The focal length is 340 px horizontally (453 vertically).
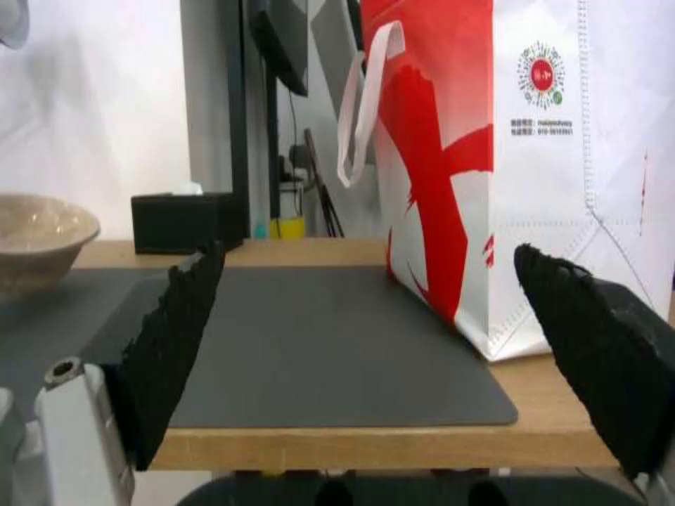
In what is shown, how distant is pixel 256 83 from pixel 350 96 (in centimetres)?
88.7

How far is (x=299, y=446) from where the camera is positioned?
23.8 cm

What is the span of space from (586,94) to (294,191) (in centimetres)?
173.9

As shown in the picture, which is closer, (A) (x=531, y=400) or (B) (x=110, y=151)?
(A) (x=531, y=400)

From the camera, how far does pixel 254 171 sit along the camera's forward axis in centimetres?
114.4

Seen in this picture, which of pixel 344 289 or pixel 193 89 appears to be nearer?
pixel 344 289

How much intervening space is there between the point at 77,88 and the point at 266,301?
776mm

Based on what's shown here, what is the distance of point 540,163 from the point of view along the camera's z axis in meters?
0.294

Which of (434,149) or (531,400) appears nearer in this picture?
(531,400)

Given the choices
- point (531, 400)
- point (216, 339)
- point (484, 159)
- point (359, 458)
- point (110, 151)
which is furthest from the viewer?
point (110, 151)

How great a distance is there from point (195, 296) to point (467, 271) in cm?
26.5

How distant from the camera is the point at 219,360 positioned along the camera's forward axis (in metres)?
0.323

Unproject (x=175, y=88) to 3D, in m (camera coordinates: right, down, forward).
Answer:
(-0.411, -0.307, 0.848)

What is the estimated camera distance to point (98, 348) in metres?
0.074

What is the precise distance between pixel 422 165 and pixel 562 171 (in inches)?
4.77

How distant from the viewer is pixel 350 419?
247mm

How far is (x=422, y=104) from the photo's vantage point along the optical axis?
33.2 cm

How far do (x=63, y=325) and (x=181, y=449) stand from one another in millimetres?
287

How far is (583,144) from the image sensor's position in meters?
0.297

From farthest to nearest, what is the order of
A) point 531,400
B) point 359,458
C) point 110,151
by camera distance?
1. point 110,151
2. point 531,400
3. point 359,458

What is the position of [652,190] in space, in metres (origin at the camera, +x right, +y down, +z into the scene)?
(0.283, -0.041, 0.306)

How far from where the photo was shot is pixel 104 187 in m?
0.882

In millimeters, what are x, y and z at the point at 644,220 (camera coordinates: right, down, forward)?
(277, -21, 307)
